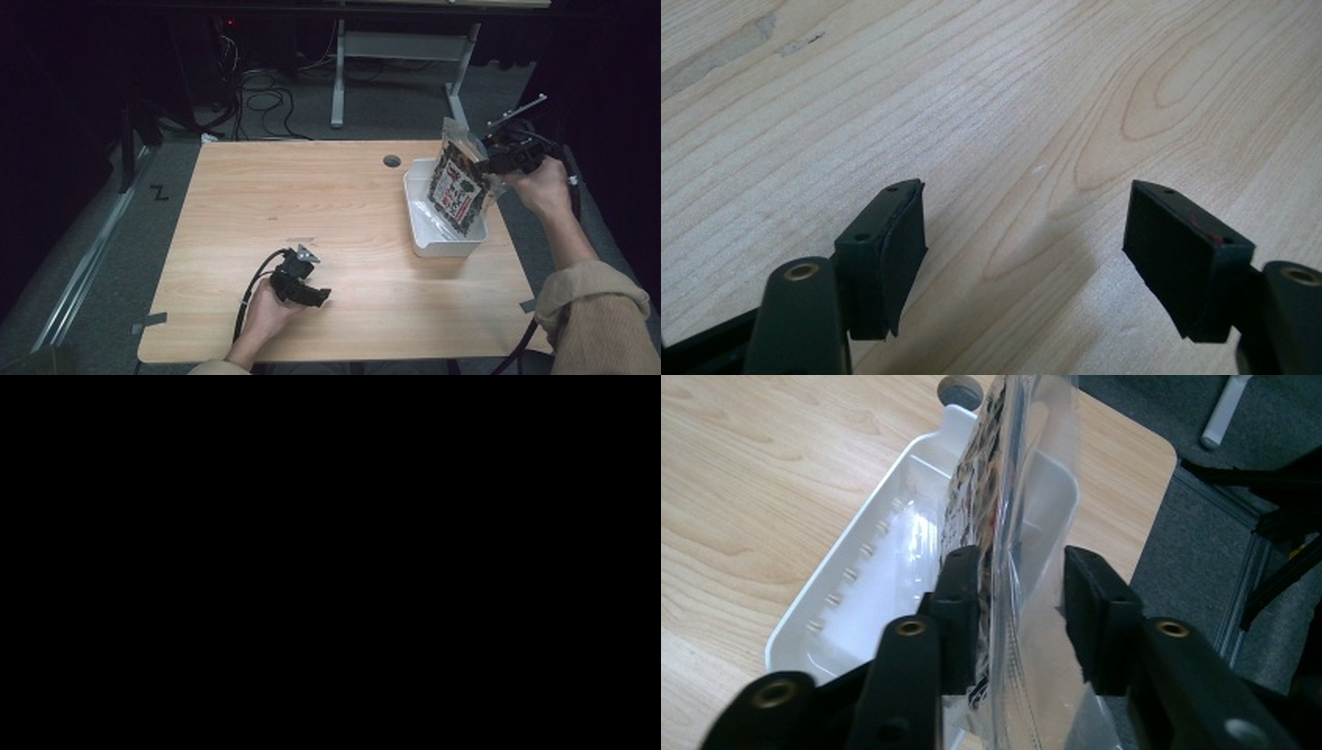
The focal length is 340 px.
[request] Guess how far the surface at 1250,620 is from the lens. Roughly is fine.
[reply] 105cm
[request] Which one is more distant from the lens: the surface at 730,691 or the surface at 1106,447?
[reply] the surface at 1106,447
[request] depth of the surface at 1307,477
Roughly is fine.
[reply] 93cm
